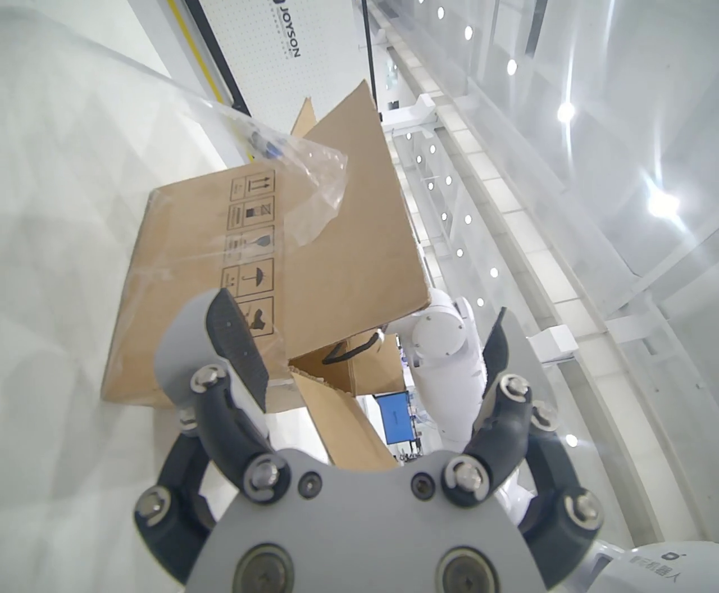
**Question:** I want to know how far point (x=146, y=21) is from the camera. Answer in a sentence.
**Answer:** Relative to the camera, point (x=146, y=21) sits at a depth of 114.1 cm.

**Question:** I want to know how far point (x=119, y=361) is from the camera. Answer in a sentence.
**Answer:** Relative to the camera, point (x=119, y=361) sits at a depth of 21.5 cm.

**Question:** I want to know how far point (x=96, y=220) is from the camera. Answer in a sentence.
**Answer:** Relative to the camera, point (x=96, y=220) sits at a depth of 22.7 cm.

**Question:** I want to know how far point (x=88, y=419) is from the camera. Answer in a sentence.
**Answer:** Relative to the camera, point (x=88, y=419) sits at a depth of 19.1 cm.

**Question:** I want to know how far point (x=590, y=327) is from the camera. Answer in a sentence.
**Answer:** Relative to the camera, point (x=590, y=327) sits at a depth of 517.4 cm.

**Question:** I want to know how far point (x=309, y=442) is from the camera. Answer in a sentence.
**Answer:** Relative to the camera, point (x=309, y=442) sits at a depth of 64.2 cm.

